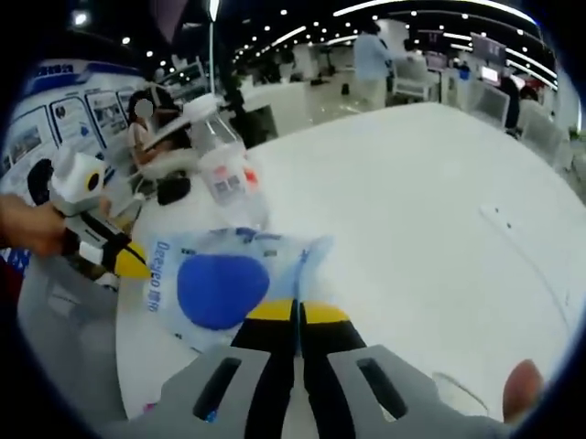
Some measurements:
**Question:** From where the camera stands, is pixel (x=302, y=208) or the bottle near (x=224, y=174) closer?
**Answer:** The bottle near (x=224, y=174)

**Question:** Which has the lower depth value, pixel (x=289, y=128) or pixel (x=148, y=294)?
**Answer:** Pixel (x=148, y=294)

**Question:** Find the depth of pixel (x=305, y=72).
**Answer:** 151.2 in

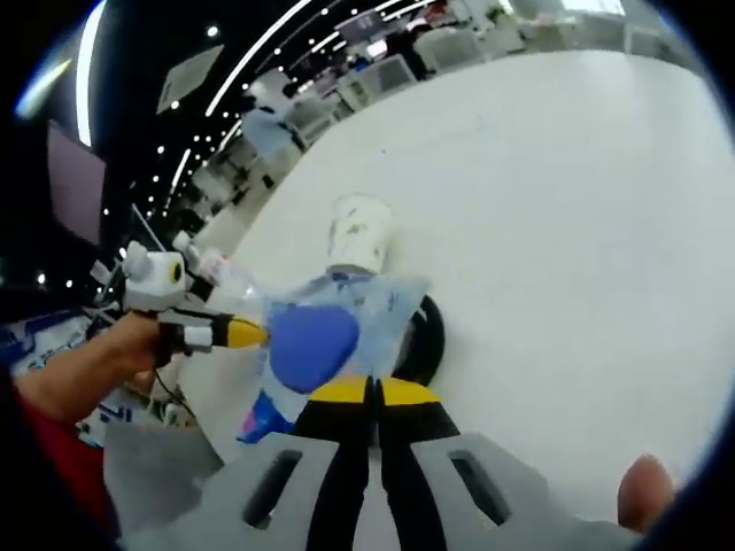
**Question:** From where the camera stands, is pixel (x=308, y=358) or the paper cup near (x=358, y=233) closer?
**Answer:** Pixel (x=308, y=358)

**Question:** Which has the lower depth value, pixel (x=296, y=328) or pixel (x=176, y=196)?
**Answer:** Pixel (x=296, y=328)

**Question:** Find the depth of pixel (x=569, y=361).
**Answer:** 4.3 in

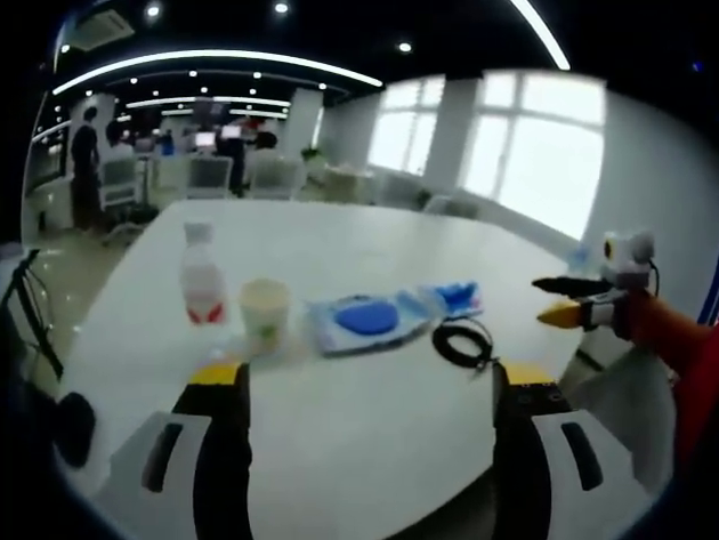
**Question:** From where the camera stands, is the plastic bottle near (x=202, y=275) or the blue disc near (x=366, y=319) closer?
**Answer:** The plastic bottle

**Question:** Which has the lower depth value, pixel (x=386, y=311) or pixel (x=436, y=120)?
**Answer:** Pixel (x=386, y=311)

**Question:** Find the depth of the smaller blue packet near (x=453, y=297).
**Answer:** 19.1 in

